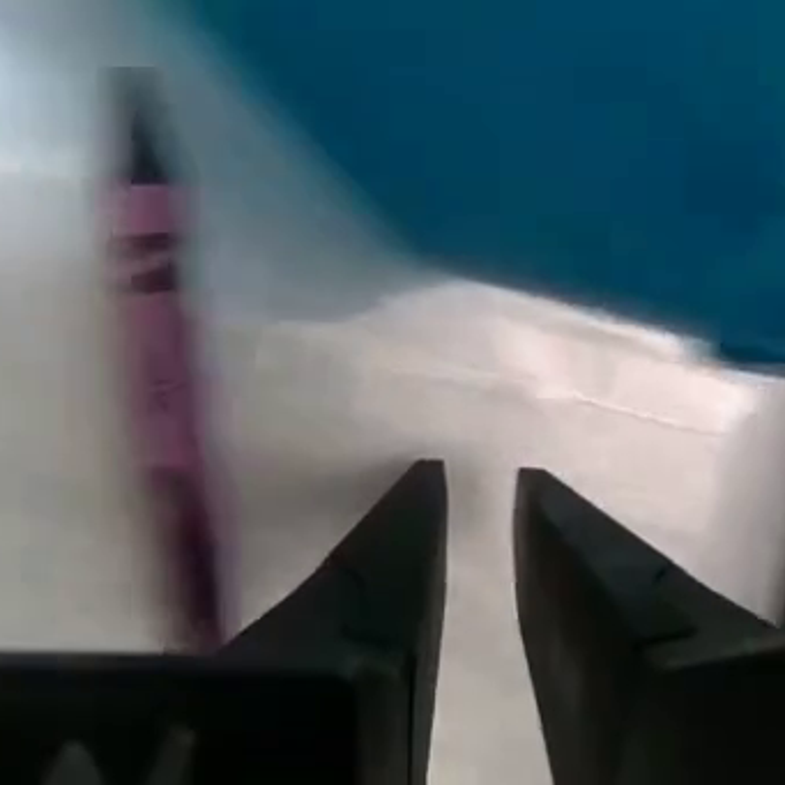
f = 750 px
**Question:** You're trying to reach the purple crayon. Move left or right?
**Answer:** Left

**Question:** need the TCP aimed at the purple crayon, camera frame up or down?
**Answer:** Up

